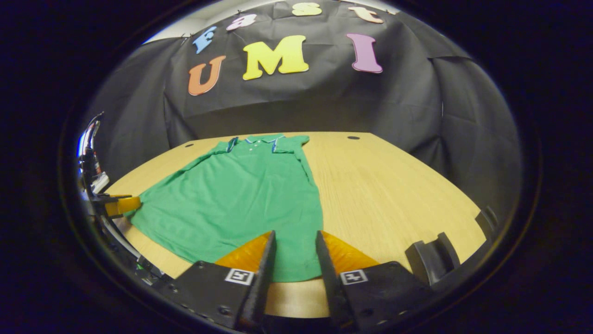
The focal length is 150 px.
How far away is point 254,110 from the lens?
27.23 inches

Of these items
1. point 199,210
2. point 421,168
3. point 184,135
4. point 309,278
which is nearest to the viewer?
point 309,278

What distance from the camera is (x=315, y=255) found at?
0.458ft

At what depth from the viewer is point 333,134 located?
65.8cm

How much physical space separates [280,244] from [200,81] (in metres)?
1.079

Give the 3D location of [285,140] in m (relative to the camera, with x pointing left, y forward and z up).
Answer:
(0.048, 0.566, 0.136)

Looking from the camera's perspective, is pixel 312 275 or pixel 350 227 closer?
pixel 312 275

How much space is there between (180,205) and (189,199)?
26 millimetres

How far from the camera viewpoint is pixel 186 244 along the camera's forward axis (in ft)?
0.464

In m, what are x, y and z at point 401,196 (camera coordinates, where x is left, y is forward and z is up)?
(-0.189, 0.219, -0.052)

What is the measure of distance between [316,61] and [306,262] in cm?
82.2

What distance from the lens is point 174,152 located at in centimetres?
59.9

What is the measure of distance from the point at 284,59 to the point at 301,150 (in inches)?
23.21

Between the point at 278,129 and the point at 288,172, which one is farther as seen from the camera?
the point at 278,129

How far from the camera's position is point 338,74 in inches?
21.29

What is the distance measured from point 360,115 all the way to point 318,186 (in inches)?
22.99

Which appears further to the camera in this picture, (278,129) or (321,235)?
(278,129)

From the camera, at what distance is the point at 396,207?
0.648ft

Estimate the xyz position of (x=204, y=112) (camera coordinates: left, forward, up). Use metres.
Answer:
(0.572, 0.710, 0.407)

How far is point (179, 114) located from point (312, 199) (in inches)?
43.67

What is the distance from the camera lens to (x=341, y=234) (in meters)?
0.168

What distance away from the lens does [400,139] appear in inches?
24.12

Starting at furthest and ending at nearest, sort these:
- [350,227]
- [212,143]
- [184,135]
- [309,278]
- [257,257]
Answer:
[184,135] > [212,143] > [350,227] > [309,278] > [257,257]
